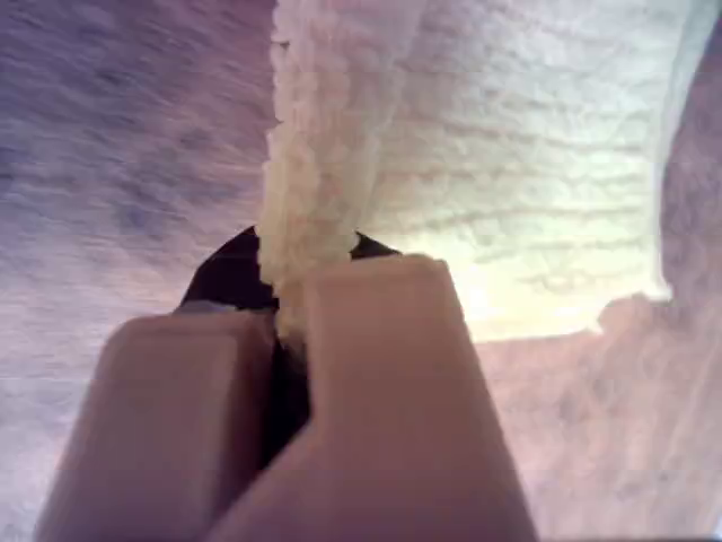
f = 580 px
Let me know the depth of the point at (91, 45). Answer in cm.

9.8 cm.

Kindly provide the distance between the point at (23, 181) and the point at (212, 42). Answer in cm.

4.2 cm.

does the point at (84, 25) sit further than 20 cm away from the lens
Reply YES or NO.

NO.

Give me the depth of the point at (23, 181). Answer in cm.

10.2 cm.

